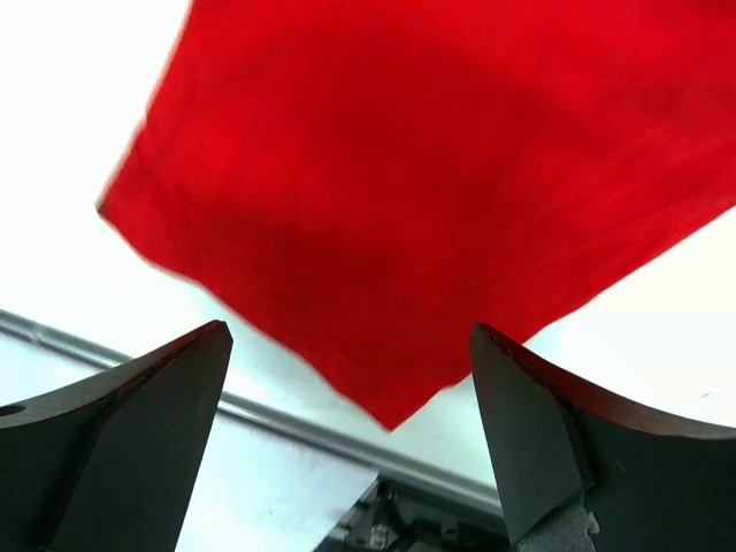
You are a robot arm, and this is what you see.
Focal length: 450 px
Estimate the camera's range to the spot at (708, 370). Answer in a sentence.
Relative to the camera, the spot at (708, 370) sits at a depth of 19.1 centimeters.
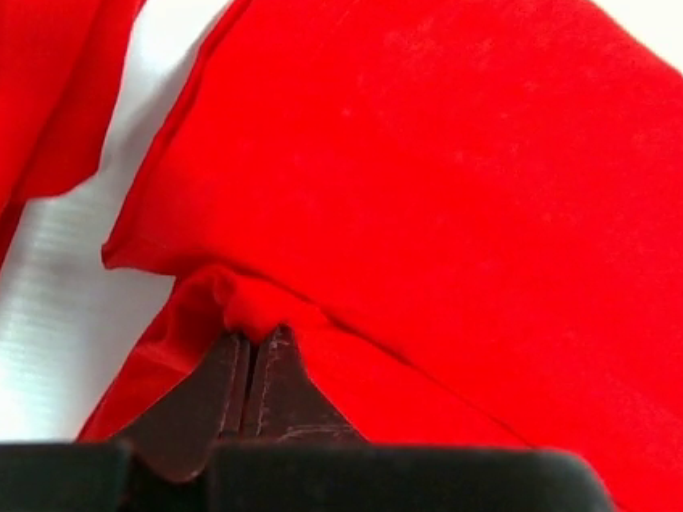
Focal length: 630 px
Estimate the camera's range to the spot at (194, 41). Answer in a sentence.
Relative to the camera, the spot at (194, 41) sits at a depth of 15.8 centimeters.
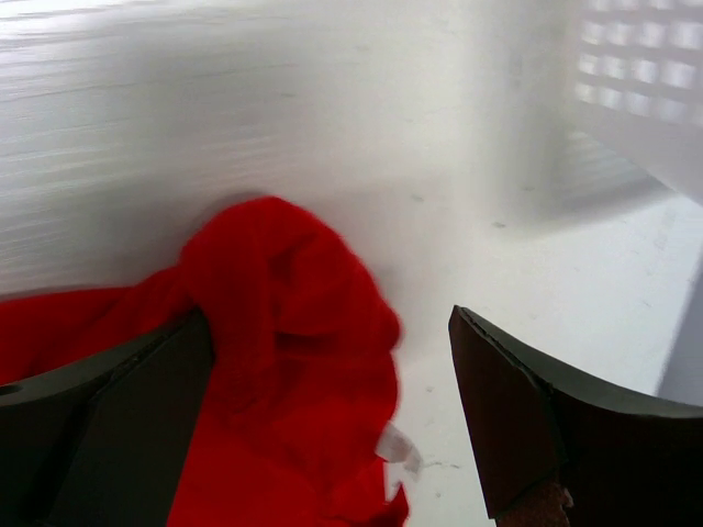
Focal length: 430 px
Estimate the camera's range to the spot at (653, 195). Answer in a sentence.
Relative to the camera, the spot at (653, 195) sits at a depth of 25.5 centimeters.
